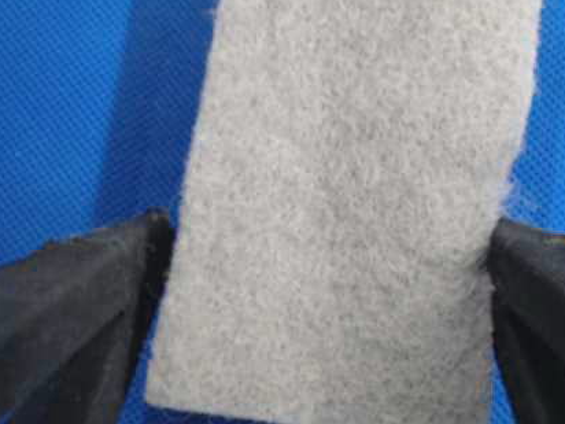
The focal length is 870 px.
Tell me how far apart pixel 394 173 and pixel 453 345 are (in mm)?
30

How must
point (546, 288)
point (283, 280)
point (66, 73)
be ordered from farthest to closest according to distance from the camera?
point (66, 73) > point (283, 280) > point (546, 288)

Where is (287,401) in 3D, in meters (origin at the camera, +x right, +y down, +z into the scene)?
(0.001, 0.031, 0.145)

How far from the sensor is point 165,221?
162mm

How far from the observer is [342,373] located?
0.471 ft

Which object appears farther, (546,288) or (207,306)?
(207,306)

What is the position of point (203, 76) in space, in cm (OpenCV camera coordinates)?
(-1.6, -2.7, 17.2)

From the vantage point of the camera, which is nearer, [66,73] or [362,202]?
[362,202]

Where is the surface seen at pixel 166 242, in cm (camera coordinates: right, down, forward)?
(-2.2, 0.6, 16.3)

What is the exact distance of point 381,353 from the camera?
0.467ft

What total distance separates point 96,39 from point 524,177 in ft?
0.291

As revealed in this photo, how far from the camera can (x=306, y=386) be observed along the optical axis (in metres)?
0.144

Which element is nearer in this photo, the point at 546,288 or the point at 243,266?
the point at 546,288

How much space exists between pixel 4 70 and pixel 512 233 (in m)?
0.105

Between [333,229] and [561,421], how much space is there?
45mm

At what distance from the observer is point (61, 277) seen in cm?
12.2

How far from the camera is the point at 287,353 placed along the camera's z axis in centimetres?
14.4

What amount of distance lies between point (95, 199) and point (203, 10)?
0.043 meters

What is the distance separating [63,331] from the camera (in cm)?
11.6

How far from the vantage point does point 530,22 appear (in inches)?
5.34

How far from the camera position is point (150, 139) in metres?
0.172

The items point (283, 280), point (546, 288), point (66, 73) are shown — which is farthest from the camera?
point (66, 73)

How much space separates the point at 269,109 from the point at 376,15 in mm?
23
